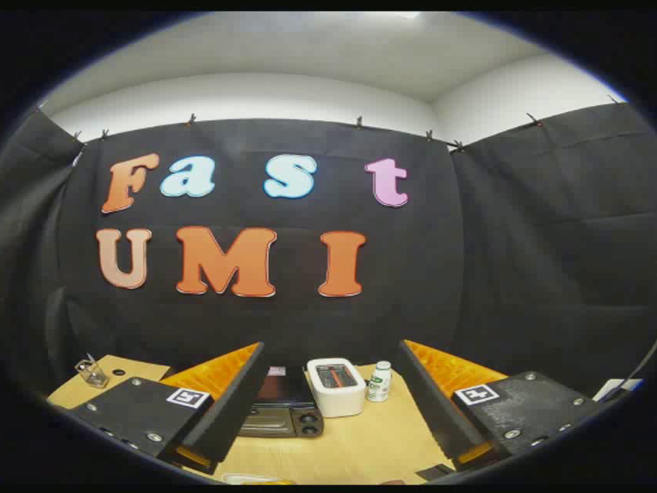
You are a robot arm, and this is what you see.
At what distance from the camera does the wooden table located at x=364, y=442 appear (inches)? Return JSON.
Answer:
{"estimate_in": 17.0}
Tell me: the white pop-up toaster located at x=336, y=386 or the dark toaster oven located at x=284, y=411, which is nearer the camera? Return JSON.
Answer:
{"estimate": "dark toaster oven"}
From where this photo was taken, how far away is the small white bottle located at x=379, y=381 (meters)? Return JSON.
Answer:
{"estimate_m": 0.626}
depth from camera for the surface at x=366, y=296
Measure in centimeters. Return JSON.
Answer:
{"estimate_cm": 100.4}
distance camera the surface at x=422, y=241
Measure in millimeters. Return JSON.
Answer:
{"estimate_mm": 1069}
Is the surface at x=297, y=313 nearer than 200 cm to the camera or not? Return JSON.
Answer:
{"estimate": true}
